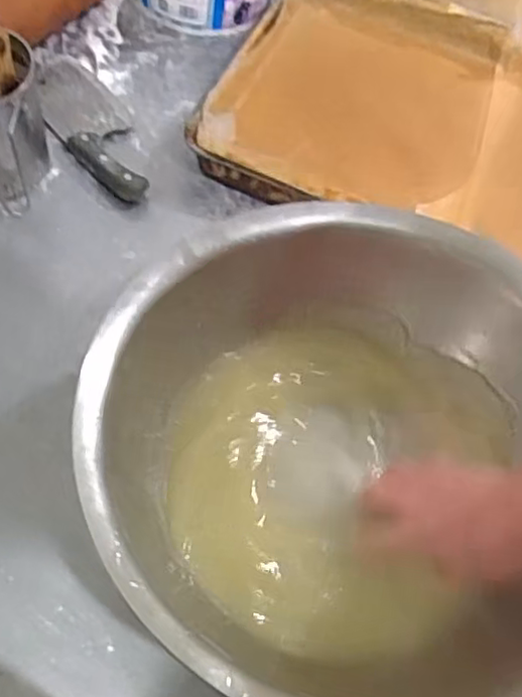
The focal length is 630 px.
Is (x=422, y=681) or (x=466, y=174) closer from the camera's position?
(x=422, y=681)

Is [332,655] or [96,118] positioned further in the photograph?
[96,118]

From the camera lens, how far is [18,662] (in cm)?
45.0

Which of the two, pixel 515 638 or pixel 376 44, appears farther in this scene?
pixel 376 44

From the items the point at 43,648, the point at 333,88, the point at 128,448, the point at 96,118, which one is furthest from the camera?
the point at 333,88

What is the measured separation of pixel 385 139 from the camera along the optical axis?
83.5cm

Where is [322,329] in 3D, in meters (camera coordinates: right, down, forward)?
(0.058, -0.013, 0.626)

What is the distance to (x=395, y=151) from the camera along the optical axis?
82.8 cm

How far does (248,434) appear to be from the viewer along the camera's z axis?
58.0 cm

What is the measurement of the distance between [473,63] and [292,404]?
1.929 feet

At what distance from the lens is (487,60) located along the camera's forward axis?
3.078ft

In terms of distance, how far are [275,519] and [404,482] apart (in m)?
0.116

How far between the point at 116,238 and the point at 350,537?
0.404 m

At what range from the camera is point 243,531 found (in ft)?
1.742

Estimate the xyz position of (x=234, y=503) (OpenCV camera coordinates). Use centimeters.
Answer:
(-2.4, 13.9, 54.4)

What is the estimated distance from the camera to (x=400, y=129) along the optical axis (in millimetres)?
853

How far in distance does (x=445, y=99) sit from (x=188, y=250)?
52.7cm

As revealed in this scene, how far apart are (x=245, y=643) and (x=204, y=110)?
1.877 feet

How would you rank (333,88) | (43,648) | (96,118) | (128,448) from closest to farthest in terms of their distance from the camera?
(43,648) < (128,448) < (96,118) < (333,88)

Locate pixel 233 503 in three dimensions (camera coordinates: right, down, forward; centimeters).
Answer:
(-2.4, 13.9, 54.4)

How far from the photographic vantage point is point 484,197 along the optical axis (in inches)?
32.13

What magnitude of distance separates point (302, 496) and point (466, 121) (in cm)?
55.8

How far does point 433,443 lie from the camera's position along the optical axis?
58.0 cm
